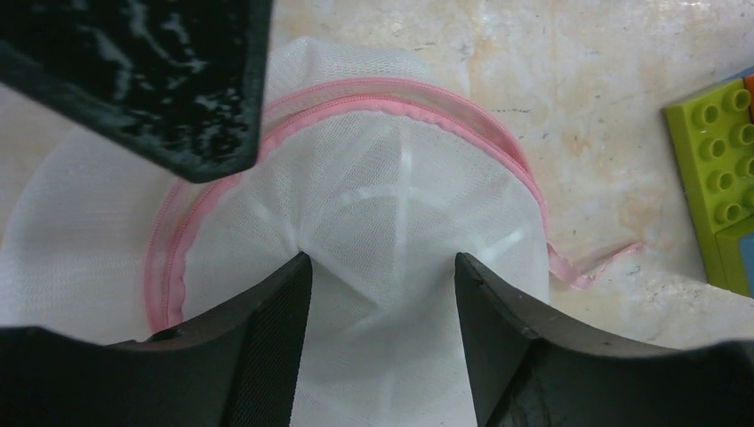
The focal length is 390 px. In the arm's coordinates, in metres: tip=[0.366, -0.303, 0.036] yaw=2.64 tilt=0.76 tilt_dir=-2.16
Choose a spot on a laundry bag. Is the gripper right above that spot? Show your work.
Laundry bag: at (389, 186)
Going straight down, the gripper lands at: (382, 260)
Offset right in the picture ≈ 0.003 m
Offset up in the picture ≈ 0.030 m
Picture right, in the arm's axes = (cos(yaw), sin(yaw)) = (cos(2.64), sin(2.64)) = (-0.877, 0.481)
Picture up, in the arm's axes = (-sin(yaw), cos(yaw)) = (-0.481, -0.877)
Move = offset right × picture right + offset up × picture up = 0.003 × (-0.877, 0.481) + 0.030 × (-0.481, -0.877) = (-0.017, -0.025) m
Target = tip + move = (0.366, -0.303) + (-0.017, -0.025) = (0.349, -0.328) m
Length of the move = √((-0.017)² + (-0.025)²) = 0.030 m
Lined up (within 0.02 m)? 0.030 ≥ 0.02, so no
